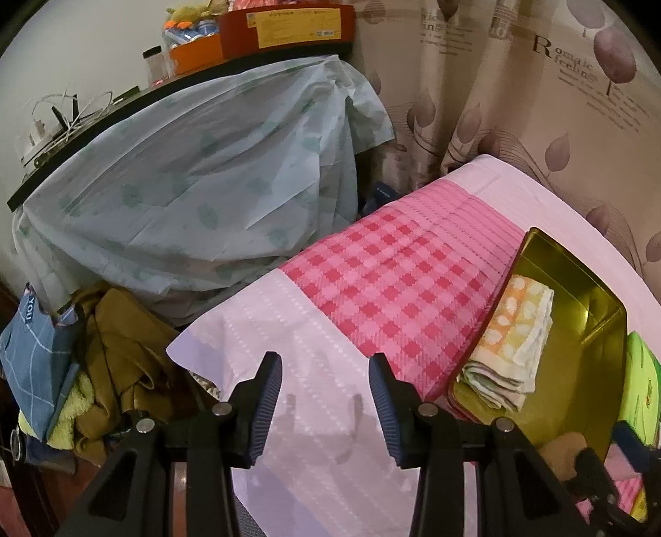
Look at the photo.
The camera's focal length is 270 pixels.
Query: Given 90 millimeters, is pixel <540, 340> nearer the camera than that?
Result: no
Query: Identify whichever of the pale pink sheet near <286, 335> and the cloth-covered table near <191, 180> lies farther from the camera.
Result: It's the cloth-covered table.
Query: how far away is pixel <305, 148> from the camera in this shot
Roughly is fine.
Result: 608 millimeters or so.
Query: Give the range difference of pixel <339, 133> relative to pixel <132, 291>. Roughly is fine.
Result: The gap is 122 millimeters.
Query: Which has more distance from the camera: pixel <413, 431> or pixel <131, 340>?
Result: Pixel <131, 340> is the more distant one.
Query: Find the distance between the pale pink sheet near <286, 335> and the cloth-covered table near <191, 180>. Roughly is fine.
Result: It's about 487 millimeters.
